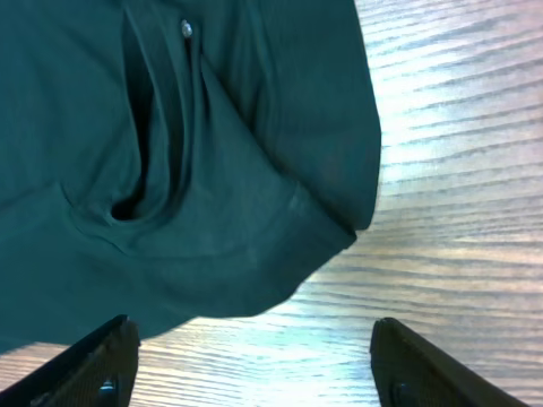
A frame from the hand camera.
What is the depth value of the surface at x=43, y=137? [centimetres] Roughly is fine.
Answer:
27
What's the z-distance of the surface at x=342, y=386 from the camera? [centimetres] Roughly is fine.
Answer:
23
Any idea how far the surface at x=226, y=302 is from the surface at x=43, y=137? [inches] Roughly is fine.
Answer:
7
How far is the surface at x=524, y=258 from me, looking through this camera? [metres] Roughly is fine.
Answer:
0.21
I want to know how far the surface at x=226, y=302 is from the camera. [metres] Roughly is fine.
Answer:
0.25
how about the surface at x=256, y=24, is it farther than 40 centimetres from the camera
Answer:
no
